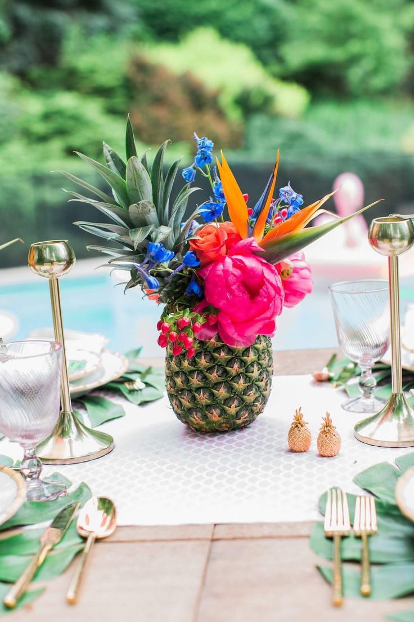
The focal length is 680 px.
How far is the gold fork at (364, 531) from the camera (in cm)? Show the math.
Endpoints: (365, 495), (365, 597)
Actual size ≈ 10.1 cm
Size in the image = 597 - 495 = 102 px
Distance from the camera = focal length * actual size / size in the image = 680 * 10.1 / 102 = 67.3 cm
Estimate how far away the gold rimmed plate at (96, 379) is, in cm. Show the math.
Endpoints: (73, 399), (120, 354)
Actual size ≈ 11.3 cm
Size in the image = sqrt((120 - 73)^2 + (399 - 354)^2) = 65 px
Distance from the camera = focal length * actual size / size in the image = 680 * 11.3 / 65 = 118.2 cm
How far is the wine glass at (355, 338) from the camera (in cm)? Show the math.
Endpoints: (360, 280), (368, 413)
Actual size ≈ 19.4 cm
Size in the image = sqrt((368 - 360)^2 + (413 - 280)^2) = 133 px
Distance from the camera = focal length * actual size / size in the image = 680 * 19.4 / 133 = 99.2 cm
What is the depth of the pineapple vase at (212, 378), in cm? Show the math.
Endpoints: (165, 384), (271, 384)
Actual size ≈ 14.9 cm
Size in the image = 271 - 165 = 106 px
Distance from the camera = focal length * actual size / size in the image = 680 * 14.9 / 106 = 95.6 cm
